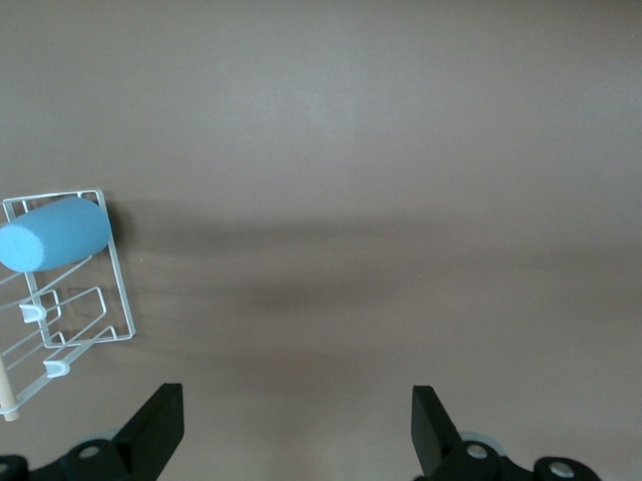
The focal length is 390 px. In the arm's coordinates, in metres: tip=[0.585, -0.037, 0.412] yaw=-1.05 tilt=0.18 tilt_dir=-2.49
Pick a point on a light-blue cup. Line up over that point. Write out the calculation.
Light-blue cup: at (65, 230)
Going straight down, the gripper lands at: (309, 213)
Offset right in the picture ≈ -0.286 m
Offset up in the picture ≈ 0.006 m (as if seen from straight overhead; perspective puts the point's pixel below the landing spot)
Picture right, in the arm's axes = (cos(yaw), sin(yaw)) = (cos(-1.05), sin(-1.05)) = (0.498, -0.867)
Picture up, in the arm's axes = (-sin(yaw), cos(yaw)) = (0.867, 0.498)
Move = offset right × picture right + offset up × picture up = -0.286 × (0.498, -0.867) + 0.006 × (0.867, 0.498) = (-0.137, 0.251) m
Target = tip + move = (0.585, -0.037) + (-0.137, 0.251) = (0.448, 0.214) m
Length of the move = √((-0.137)² + 0.251²) = 0.286 m
Lined up before moving (within 0.02 m)? 0.286 ≥ 0.02, so no
